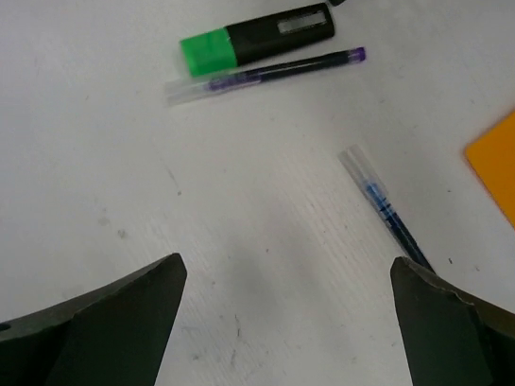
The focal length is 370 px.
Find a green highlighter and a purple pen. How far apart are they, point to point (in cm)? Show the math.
Green highlighter: pixel (240, 43), depth ≈ 24.5 cm
Purple pen: pixel (187, 91), depth ≈ 25.5 cm
Offset across the image ≈ 4.7 cm
Depth offset = 25.5 - 24.5 = 1.0 cm
Straight-line distance = √(offset across the image² + depth offset²) = √(4.7² + 1.0²) = 4.8 cm
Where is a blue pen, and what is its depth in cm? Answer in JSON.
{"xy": [351, 157], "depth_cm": 26.4}
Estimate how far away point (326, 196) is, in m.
0.27
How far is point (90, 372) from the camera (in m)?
0.08
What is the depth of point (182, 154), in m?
0.26
